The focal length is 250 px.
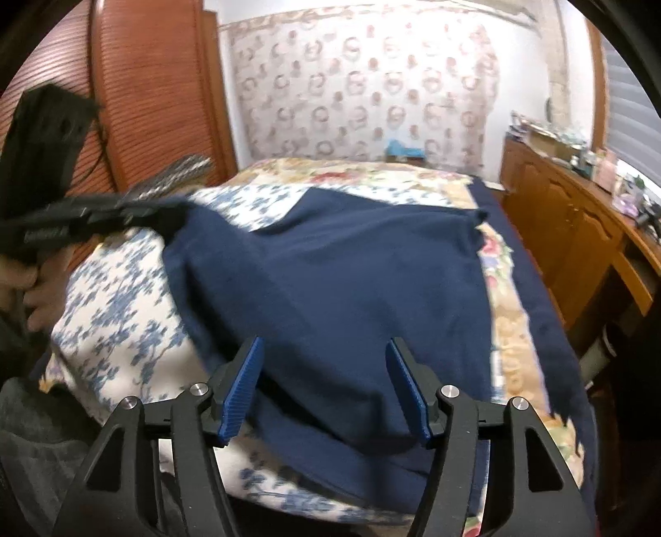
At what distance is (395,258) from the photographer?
246mm

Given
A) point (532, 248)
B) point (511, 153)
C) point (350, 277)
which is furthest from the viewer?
point (511, 153)

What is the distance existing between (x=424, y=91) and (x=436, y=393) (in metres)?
2.22

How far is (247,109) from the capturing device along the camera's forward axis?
1956mm

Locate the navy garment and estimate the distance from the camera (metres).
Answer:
(331, 281), 0.226 metres

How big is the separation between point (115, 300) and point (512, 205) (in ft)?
7.43

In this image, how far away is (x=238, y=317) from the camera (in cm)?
12.8

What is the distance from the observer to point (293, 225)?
1.073ft

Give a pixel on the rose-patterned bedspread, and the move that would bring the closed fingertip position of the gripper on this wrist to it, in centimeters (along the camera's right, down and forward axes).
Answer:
[500, 298], offset (46.9, 2.6, 42.8)

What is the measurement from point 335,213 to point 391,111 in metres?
1.93

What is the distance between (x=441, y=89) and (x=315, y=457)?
7.404ft

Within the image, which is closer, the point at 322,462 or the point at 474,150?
the point at 322,462

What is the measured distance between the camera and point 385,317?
19.0 centimetres

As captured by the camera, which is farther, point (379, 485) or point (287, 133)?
point (287, 133)

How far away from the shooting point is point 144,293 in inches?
10.68

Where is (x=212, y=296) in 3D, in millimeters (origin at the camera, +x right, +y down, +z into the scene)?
(-60, 12, 129)

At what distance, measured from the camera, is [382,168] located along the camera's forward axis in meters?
1.37

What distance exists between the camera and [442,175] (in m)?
1.27

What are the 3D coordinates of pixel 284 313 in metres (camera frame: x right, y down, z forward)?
(-0.020, 0.021, 0.132)
